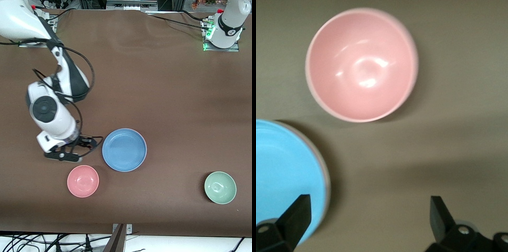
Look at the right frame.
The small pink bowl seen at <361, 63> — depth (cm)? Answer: 29.2 cm
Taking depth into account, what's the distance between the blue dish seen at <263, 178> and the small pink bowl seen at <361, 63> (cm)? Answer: 23.2 cm
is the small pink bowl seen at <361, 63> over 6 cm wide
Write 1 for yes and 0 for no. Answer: 1
